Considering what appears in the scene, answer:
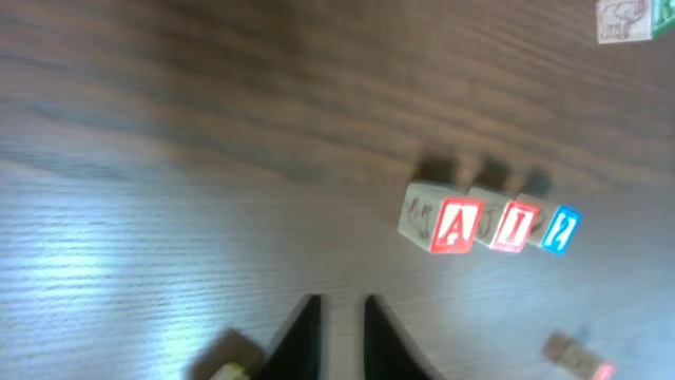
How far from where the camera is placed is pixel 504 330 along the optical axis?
28.6cm

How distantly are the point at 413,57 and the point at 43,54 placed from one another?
0.504ft

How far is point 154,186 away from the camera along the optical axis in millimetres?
142

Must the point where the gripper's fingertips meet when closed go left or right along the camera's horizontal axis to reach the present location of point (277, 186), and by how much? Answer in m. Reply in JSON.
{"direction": "left", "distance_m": 0.029}

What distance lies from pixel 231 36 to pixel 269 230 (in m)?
0.088

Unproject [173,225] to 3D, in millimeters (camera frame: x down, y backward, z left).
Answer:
(15, -149, 73)

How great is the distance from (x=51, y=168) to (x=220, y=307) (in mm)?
93

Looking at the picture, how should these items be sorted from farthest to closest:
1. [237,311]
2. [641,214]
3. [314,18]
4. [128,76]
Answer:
[641,214] → [237,311] → [314,18] → [128,76]

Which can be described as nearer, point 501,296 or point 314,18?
point 314,18

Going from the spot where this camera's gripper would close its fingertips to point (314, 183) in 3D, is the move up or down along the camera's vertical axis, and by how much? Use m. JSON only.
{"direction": "up", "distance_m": 0.038}

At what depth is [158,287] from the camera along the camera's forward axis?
15.4 cm

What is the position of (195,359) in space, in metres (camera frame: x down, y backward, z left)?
(0.085, -0.172, 0.073)

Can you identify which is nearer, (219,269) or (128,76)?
(128,76)

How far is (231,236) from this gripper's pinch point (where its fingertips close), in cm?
8.4

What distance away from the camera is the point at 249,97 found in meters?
0.148

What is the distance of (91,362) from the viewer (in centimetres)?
15.1

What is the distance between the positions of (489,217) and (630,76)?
0.595 ft

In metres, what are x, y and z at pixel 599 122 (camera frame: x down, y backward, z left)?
(-0.052, -0.260, -0.200)

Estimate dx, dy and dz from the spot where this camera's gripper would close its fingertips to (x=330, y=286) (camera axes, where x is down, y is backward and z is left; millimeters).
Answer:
(21, -100, 4)

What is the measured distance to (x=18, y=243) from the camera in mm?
127

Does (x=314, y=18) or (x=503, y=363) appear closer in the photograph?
(x=314, y=18)

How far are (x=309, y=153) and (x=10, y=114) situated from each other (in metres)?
0.111

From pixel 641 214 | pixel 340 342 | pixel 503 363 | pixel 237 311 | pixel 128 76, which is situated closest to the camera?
pixel 128 76

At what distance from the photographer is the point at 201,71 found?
13.7 centimetres

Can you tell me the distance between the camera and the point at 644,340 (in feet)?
1.408

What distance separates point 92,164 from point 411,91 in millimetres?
149

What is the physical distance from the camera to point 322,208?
0.586 feet
